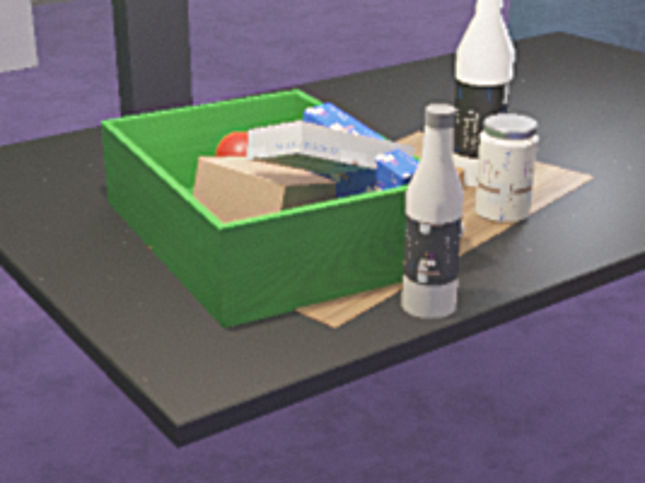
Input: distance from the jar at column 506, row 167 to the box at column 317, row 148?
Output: 0.31 m.
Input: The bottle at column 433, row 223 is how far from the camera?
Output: 1.12 m.
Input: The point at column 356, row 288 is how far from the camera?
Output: 1.21 m.
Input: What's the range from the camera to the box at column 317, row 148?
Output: 1.17 m.
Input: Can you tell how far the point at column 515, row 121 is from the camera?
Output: 1.38 m.
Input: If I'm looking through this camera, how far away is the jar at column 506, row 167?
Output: 1.36 m.
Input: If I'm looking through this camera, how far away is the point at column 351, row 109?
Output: 1.85 m.
